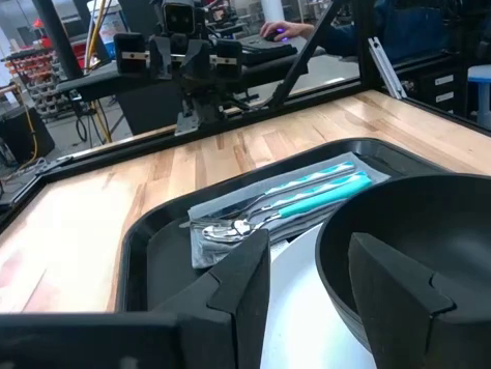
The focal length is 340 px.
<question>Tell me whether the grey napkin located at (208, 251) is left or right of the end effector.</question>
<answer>Left</answer>
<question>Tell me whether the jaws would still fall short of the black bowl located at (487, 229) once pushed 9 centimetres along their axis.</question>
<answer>Yep</answer>
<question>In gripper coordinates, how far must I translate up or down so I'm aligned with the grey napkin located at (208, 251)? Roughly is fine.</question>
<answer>13 centimetres down</answer>
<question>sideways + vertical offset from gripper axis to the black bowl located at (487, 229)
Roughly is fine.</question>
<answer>14 centimetres to the right and 5 centimetres down</answer>
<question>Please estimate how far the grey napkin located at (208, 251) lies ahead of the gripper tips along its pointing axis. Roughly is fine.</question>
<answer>Approximately 21 centimetres</answer>
